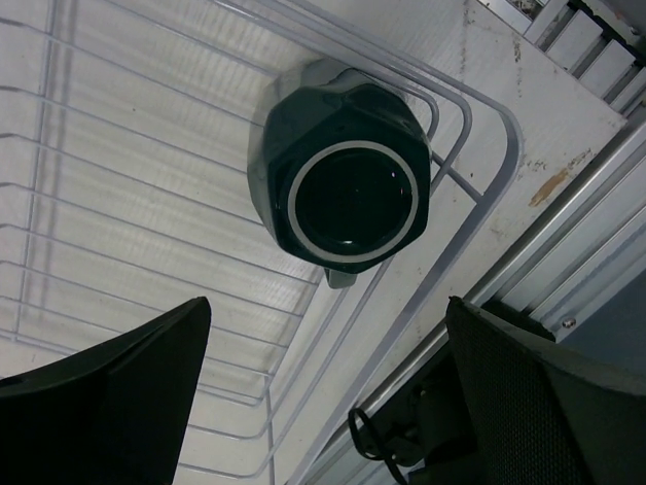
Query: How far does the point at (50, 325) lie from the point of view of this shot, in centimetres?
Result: 33.0
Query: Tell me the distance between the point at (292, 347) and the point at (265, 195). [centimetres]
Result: 21.7
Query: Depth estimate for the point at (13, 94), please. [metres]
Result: 0.244
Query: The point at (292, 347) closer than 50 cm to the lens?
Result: Yes.
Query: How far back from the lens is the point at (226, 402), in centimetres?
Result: 37.1
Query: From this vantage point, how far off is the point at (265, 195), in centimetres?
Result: 14.8
